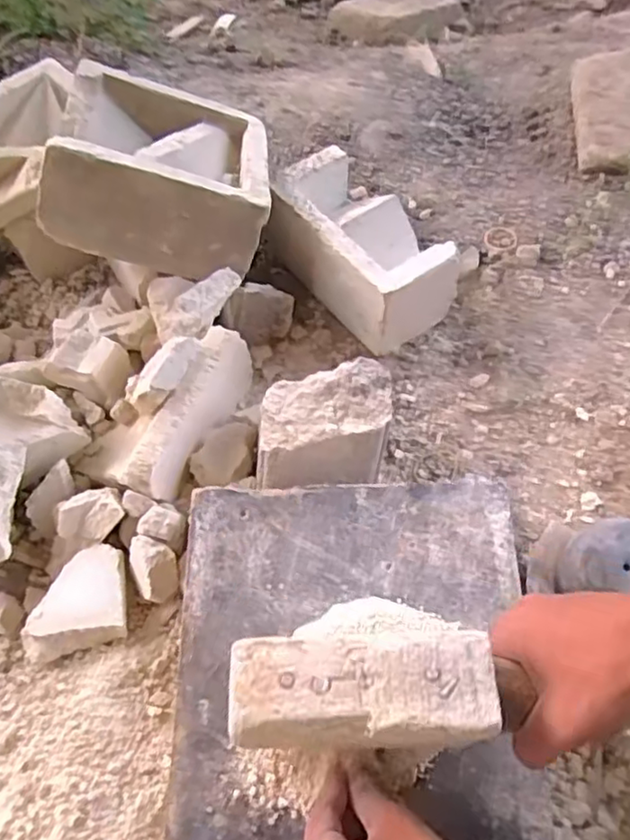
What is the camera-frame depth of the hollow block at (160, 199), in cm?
67.2
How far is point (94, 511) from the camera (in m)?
0.529
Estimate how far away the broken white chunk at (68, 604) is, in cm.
51.0
